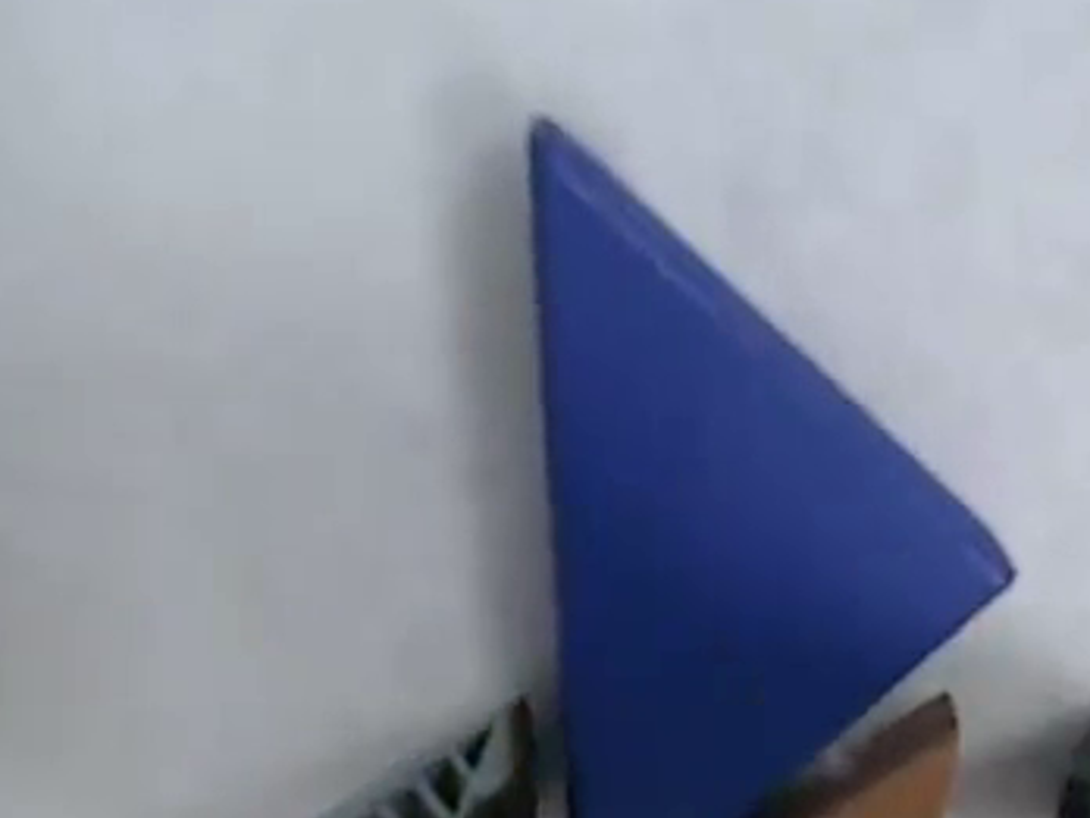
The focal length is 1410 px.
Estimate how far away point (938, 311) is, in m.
0.10
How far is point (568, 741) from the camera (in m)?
0.10
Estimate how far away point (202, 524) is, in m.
0.11
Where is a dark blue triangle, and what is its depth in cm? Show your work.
Pixel: (762, 559)
Edge pixels: (554, 531), (964, 507)
Span in the image = sqrt((964 - 554)^2 + (531 - 507)^2) = 411 px
True span ≈ 2.8 cm
Distance from the camera = focal length * true span / span in the image = 1410 * 2.8 / 411 = 9.6 cm
